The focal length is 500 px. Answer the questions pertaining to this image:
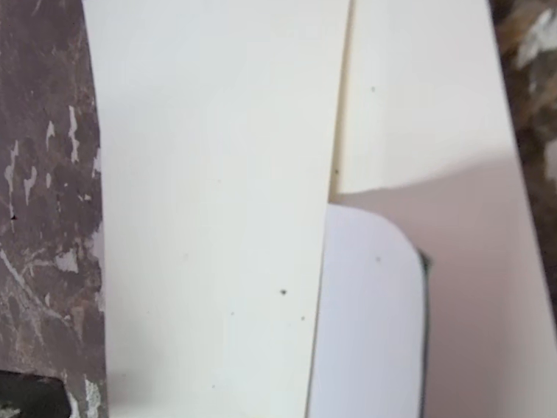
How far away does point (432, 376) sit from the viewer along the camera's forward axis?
0.085 metres

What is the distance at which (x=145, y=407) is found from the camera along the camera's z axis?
0.177m

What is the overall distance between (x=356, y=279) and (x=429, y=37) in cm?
4.5

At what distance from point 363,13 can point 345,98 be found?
15 millimetres

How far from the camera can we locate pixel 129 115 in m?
0.178

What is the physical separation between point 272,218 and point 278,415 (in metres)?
0.045

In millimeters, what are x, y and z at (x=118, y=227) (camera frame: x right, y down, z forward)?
(-53, 7, 189)

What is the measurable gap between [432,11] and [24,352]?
267 mm

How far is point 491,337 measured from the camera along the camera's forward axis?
7.8 centimetres

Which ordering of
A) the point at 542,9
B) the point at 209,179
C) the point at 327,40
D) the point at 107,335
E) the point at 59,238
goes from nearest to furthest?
the point at 542,9
the point at 327,40
the point at 209,179
the point at 107,335
the point at 59,238

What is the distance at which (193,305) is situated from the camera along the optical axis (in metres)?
0.151

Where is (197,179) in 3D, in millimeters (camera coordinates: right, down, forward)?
(-21, -7, 148)

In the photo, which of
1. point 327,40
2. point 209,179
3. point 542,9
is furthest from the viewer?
point 209,179

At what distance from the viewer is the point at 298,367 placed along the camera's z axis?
0.115m

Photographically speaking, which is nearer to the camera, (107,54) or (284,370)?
(284,370)

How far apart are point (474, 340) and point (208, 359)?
0.087m

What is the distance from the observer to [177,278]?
0.157 metres

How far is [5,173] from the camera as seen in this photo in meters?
0.286

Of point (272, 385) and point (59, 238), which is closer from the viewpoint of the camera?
point (272, 385)

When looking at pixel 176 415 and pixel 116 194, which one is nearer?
pixel 176 415

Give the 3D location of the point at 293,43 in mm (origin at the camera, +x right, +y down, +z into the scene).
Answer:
(5, -34, 117)

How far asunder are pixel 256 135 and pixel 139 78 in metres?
0.062

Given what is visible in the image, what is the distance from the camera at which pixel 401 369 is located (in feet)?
0.298
